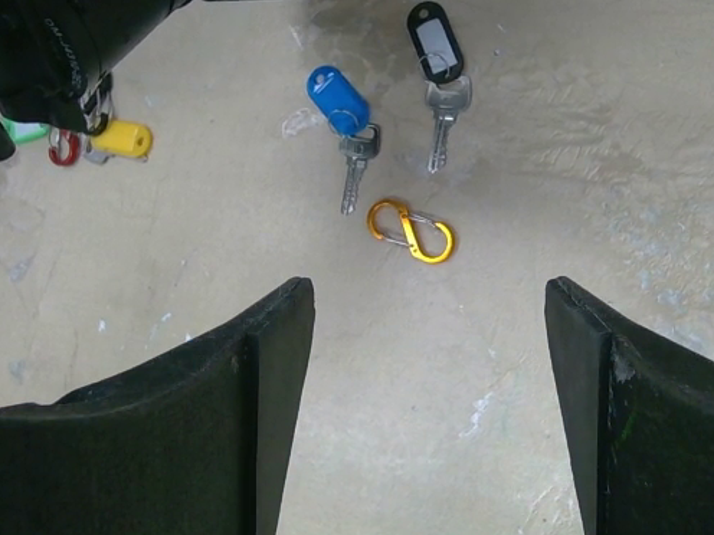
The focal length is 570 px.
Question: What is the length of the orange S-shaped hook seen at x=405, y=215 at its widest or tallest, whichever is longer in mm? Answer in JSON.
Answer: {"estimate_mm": 51}

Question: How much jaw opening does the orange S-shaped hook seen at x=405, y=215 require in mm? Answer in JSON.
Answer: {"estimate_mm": 20}

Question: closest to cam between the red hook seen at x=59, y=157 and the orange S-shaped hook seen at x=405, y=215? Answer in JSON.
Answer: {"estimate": "orange S-shaped hook"}

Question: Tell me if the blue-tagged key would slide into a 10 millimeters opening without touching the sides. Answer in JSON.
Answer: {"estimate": false}

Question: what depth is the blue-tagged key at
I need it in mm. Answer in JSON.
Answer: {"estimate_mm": 318}

